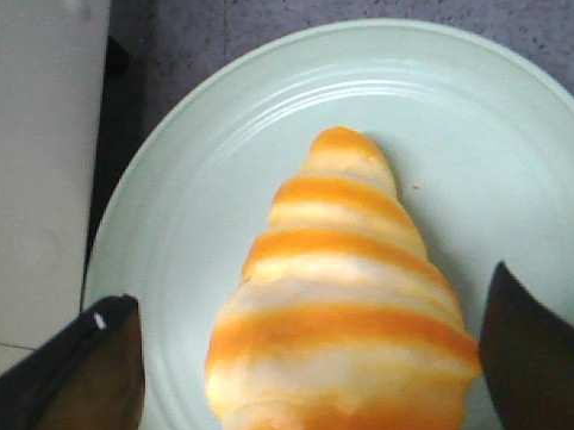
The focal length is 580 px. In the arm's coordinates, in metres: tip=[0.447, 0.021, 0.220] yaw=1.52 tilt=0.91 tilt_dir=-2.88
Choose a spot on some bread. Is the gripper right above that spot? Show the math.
Bread: at (342, 319)
Going straight down, the gripper lands at: (369, 367)
Offset right in the picture ≈ -0.006 m
Offset up in the picture ≈ 0.012 m
Picture right, in the arm's axes = (cos(yaw), sin(yaw)) = (cos(1.52), sin(1.52)) = (0.051, 0.999)
Picture up, in the arm's axes = (-sin(yaw), cos(yaw)) = (-0.999, 0.051)
Move = offset right · picture right + offset up · picture up = -0.006 · (0.051, 0.999) + 0.012 · (-0.999, 0.051) = (-0.012, -0.005) m
Goal = tip + move = (0.447, 0.021) + (-0.012, -0.005) = (0.435, 0.016) m
Length of the move = √((-0.012)² + (-0.005)²) = 0.013 m
Lined up (within 0.02 m)? 0.013 < 0.02, so yes
